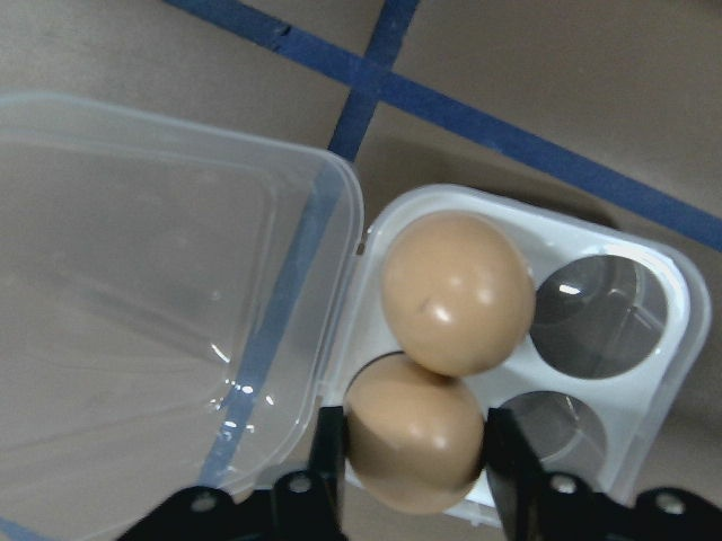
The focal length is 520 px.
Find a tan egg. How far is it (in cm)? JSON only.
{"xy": [414, 433], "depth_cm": 13.6}
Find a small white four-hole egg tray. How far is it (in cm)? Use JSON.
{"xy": [666, 373], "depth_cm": 15.9}
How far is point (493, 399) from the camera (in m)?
0.168
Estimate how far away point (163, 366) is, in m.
0.201
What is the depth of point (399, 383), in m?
0.144
